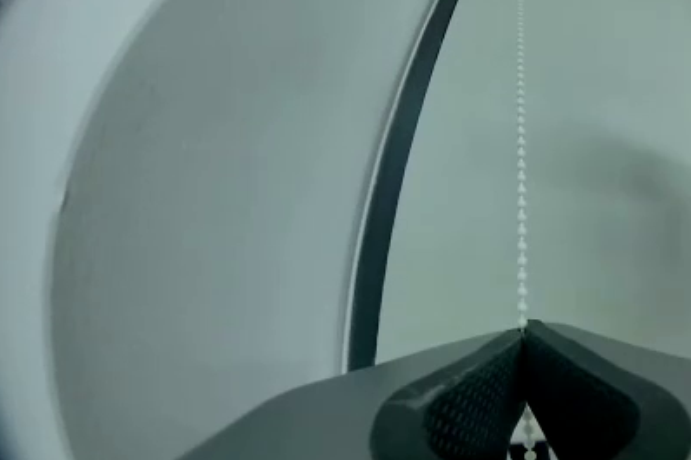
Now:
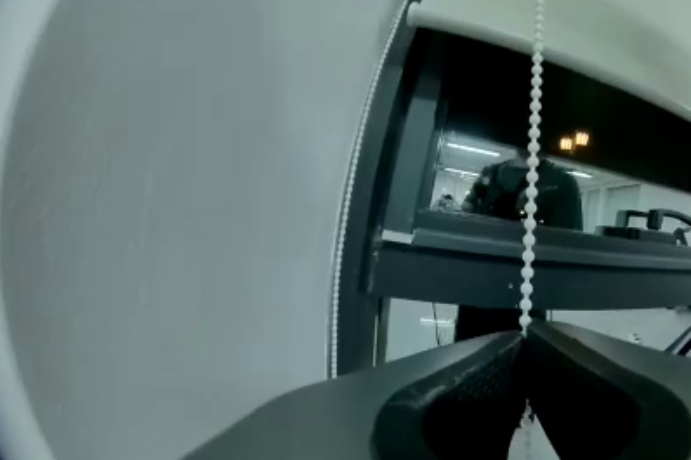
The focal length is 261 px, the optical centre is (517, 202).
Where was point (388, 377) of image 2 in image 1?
on the gripper
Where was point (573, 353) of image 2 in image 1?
on the gripper
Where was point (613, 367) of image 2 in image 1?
on the gripper
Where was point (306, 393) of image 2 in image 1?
on the gripper
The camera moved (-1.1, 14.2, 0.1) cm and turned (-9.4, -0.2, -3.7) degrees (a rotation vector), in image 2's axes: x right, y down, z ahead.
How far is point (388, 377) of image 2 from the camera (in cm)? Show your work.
Match in image 1: it moves with the camera, so can't triangulate
Estimated depth ≈ 6.0 cm
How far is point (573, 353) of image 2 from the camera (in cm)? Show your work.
Match in image 1: it moves with the camera, so can't triangulate
Estimated depth ≈ 7.8 cm
